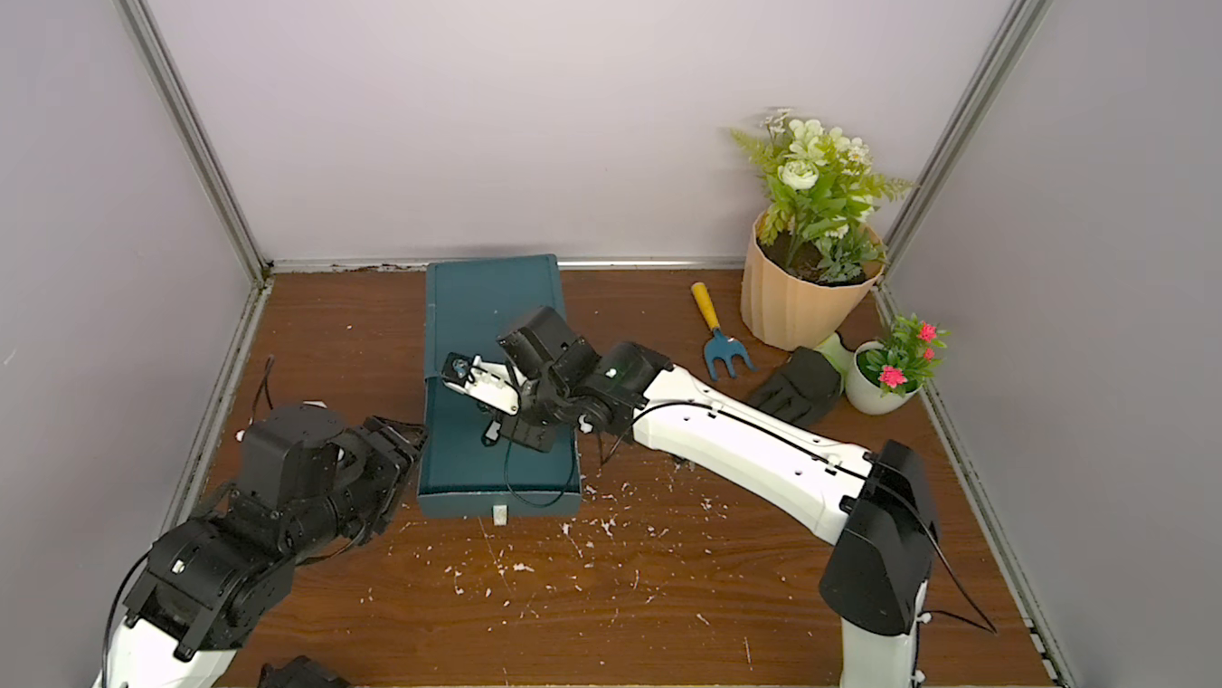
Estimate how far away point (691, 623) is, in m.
0.835
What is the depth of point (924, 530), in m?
0.500
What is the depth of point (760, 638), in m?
0.818
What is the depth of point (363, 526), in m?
0.564
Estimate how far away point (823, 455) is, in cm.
49.7
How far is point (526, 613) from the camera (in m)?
0.842
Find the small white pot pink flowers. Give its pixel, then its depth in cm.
(883, 376), 93.0 cm
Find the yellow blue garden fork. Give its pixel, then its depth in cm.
(718, 347), 110.6 cm
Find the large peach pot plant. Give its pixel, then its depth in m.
(815, 247), 1.031 m
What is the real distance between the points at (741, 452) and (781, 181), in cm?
54.9
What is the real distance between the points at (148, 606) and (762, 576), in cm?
72.7
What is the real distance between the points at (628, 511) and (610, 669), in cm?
20.7
